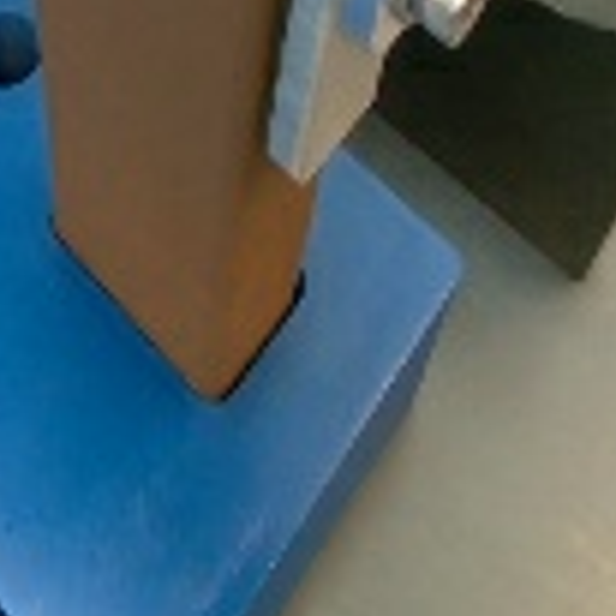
Please determine whether point (553, 134) is closer to the camera than point (355, 397).

no

How far is point (164, 176) from where the picture was taken?

15 centimeters

Give the depth of point (236, 302) relative to the camera.

17 centimeters

Of point (248, 535) and point (493, 313), which one is farther from the camera?

point (493, 313)

dist point (355, 397) to point (248, 535)?

3 centimeters

What distance separates point (68, 182) from point (164, 176)?

3 centimeters

Work out how far point (553, 134) is from point (236, 302).

11 centimeters

depth from camera for point (68, 182)

18 centimeters

